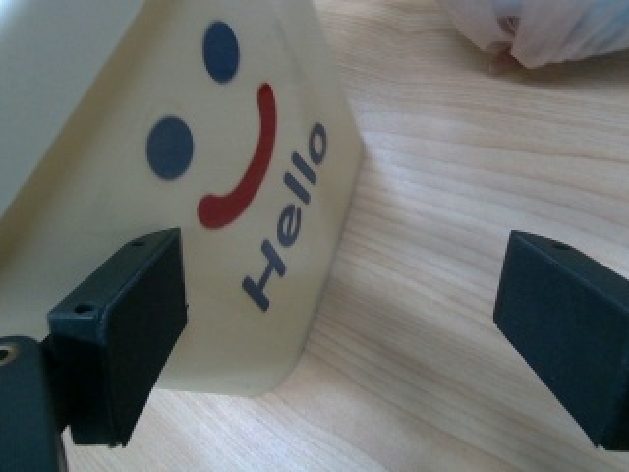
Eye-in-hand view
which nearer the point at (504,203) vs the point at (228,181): point at (228,181)
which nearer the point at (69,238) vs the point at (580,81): point at (69,238)
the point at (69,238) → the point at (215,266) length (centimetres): 4.9
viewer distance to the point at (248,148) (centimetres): 13.0
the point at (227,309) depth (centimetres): 13.5
